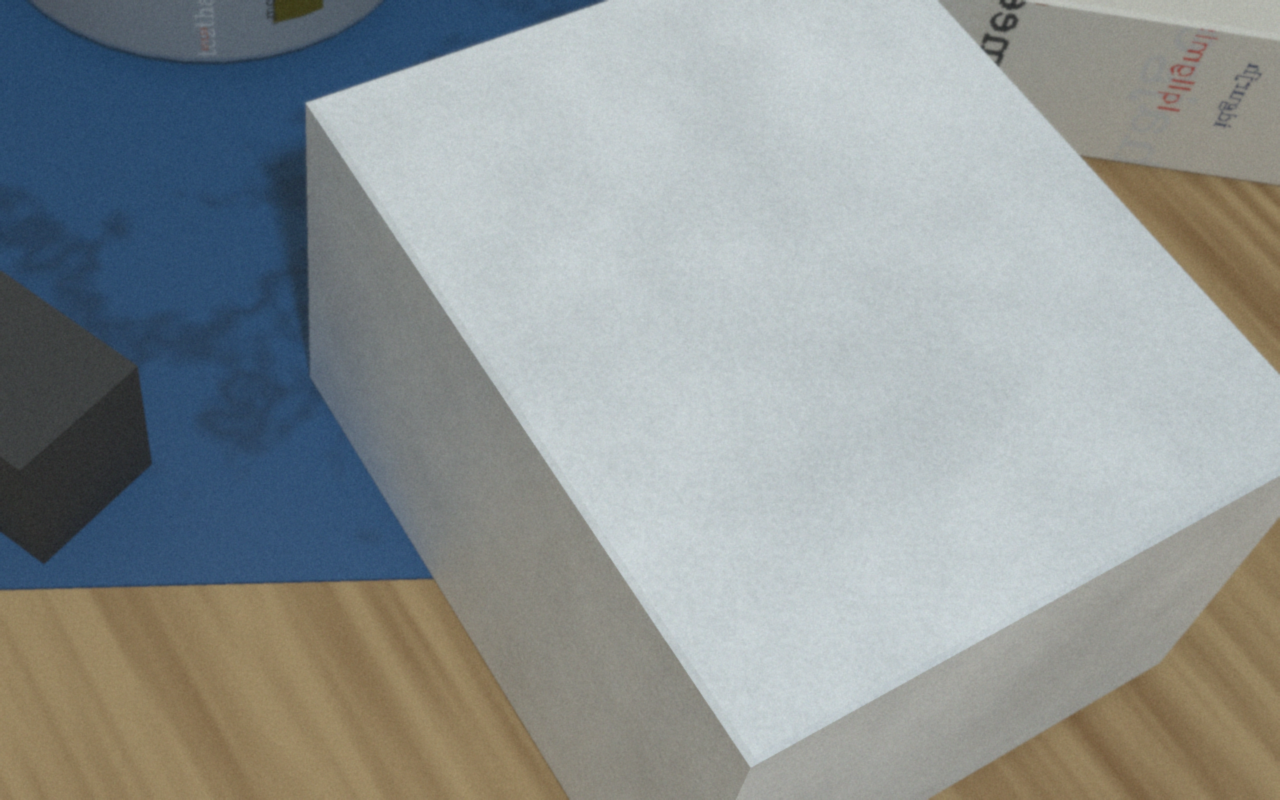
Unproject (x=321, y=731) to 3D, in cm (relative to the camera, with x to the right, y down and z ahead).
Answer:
(-4.8, 5.0, 28.1)

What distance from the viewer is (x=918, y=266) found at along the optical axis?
0.257 meters

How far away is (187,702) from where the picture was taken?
0.280 metres

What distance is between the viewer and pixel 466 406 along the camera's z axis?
0.250 m

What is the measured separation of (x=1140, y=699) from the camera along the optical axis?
303 millimetres

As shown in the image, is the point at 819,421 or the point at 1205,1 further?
the point at 1205,1

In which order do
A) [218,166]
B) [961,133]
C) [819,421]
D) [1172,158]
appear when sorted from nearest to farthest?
1. [819,421]
2. [961,133]
3. [218,166]
4. [1172,158]

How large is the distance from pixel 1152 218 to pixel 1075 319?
11.9 centimetres

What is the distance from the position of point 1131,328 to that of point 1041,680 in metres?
0.052

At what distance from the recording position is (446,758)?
0.281m

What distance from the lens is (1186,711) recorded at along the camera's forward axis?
0.994ft

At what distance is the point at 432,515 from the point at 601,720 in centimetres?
4.9

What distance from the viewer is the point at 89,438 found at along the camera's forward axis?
0.279 metres

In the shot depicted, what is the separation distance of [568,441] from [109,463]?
93 millimetres

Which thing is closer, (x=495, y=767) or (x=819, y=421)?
(x=819, y=421)

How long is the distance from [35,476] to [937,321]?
13.2 centimetres

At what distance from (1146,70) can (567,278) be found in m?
0.153

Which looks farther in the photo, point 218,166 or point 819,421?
point 218,166

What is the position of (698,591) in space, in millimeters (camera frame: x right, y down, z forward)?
(7, 23, 223)

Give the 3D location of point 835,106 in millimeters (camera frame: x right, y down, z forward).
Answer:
(29, -43, 272)

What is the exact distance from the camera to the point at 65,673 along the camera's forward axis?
11.03 inches

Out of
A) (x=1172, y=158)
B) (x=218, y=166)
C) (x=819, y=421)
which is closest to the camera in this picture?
(x=819, y=421)

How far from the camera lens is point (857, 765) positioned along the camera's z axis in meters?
0.241
